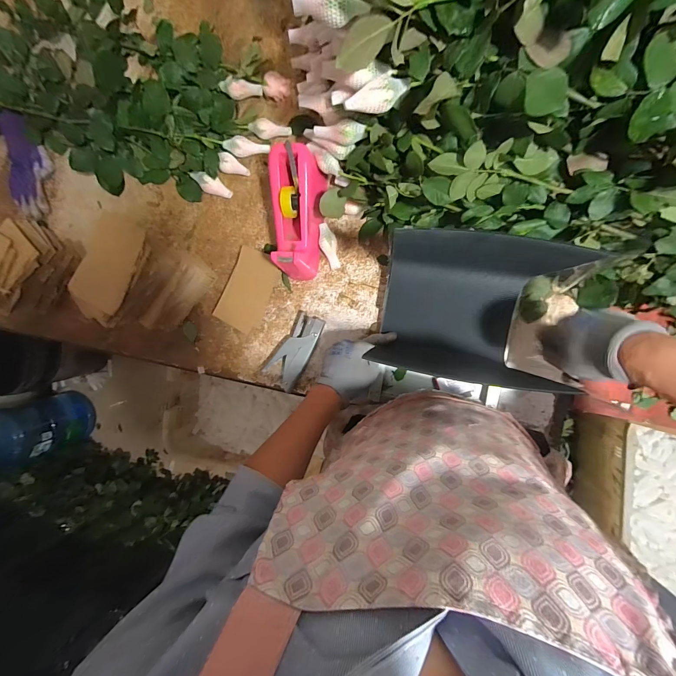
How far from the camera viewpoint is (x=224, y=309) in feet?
2.08

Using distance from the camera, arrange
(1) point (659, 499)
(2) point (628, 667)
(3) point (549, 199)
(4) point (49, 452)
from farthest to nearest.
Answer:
(4) point (49, 452) → (1) point (659, 499) → (3) point (549, 199) → (2) point (628, 667)

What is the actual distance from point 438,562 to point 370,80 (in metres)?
0.48

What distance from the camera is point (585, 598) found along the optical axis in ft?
0.57

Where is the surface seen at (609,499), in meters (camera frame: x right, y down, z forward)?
(0.906, 0.539, 1.069)

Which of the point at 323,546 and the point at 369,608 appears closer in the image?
the point at 369,608

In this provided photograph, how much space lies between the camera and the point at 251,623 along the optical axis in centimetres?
17.5

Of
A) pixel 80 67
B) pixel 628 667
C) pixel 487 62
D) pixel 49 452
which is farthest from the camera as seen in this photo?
pixel 49 452

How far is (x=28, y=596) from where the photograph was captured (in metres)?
1.12

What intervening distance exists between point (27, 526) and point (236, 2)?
1.61 metres

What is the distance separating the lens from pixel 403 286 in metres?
0.54

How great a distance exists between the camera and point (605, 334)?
13.26 inches

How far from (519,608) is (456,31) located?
47.8cm

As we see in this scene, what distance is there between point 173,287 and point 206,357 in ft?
0.51

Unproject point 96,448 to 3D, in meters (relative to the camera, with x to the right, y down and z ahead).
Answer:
(-1.162, 0.531, 1.543)

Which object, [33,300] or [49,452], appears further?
[49,452]

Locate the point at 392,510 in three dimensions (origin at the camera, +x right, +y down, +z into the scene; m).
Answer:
(0.040, 0.125, 0.233)

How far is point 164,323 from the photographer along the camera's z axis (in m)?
0.60

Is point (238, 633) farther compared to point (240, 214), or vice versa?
point (240, 214)

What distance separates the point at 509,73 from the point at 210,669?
0.54 metres

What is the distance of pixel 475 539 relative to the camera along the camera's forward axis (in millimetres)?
198

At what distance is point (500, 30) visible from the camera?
13.13 inches

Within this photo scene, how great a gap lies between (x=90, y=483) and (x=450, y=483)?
162.6 cm
